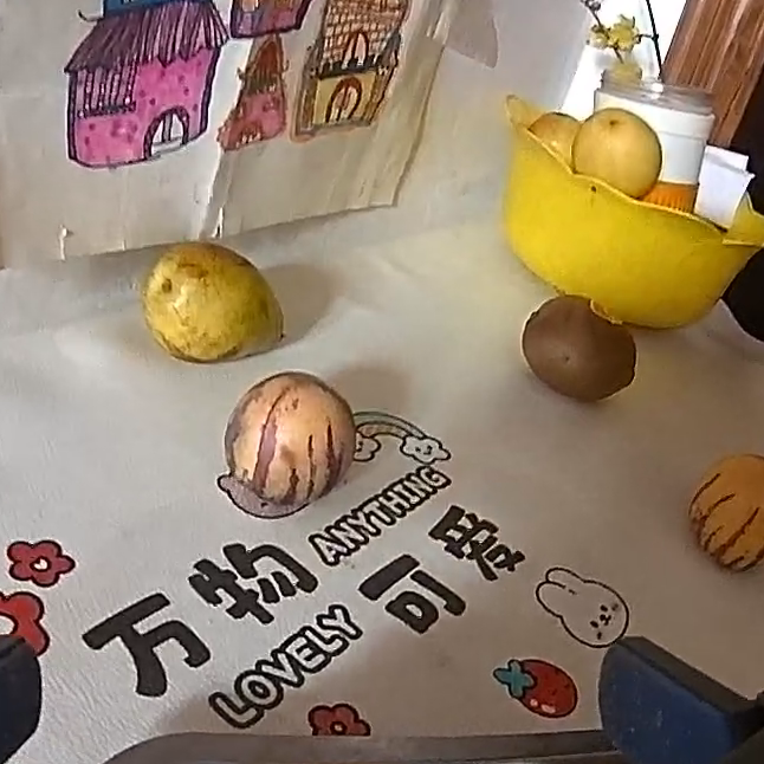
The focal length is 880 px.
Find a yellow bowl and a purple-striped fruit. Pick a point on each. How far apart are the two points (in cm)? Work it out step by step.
Yellow bowl: pixel (651, 265), depth ≈ 51.7 cm
Purple-striped fruit: pixel (289, 431), depth ≈ 31.1 cm
Difference across the image ≈ 24.3 cm
Depth difference = 51.7 - 31.1 = 20.6 cm
Straight-line distance = sqrt(difference across the image^2 + depth difference^2) = sqrt(24.3^2 + 20.6^2) = 31.9 cm
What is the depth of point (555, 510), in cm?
37.8
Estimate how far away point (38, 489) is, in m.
0.299
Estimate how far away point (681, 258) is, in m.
0.509
